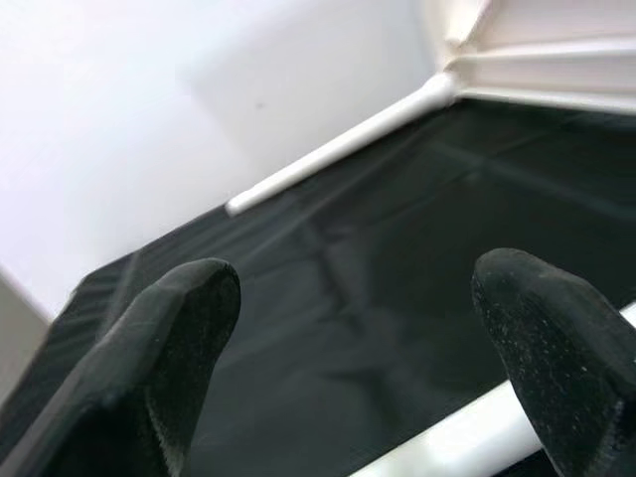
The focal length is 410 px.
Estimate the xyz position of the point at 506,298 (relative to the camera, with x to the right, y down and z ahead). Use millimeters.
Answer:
(39, 13, 85)

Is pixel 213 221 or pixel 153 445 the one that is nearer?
pixel 153 445

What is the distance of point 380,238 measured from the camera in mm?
431

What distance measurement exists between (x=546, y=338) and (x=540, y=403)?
0.01 m

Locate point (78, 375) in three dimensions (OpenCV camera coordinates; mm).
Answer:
(-36, 20, 59)

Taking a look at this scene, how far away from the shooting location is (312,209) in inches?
22.60

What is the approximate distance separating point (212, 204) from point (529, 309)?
26.53 inches

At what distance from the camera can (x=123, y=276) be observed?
65.9cm

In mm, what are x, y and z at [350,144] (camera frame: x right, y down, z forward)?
(44, -145, 638)

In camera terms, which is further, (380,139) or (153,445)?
(380,139)

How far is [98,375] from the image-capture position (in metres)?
0.06

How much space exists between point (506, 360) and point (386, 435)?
0.576 feet

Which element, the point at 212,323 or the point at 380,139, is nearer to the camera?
the point at 212,323

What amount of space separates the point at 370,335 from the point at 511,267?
244 mm

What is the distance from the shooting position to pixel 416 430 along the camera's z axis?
234 millimetres

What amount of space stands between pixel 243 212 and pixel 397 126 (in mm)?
281

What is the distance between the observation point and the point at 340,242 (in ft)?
1.51

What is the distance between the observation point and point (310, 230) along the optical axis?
52.2 cm

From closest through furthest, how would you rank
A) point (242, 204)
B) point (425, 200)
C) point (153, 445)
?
point (153, 445) < point (425, 200) < point (242, 204)

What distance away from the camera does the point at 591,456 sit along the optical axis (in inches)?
2.44

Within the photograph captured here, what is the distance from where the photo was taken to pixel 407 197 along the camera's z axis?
1.549 feet

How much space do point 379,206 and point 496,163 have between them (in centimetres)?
13.6

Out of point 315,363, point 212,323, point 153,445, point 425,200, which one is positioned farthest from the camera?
point 425,200
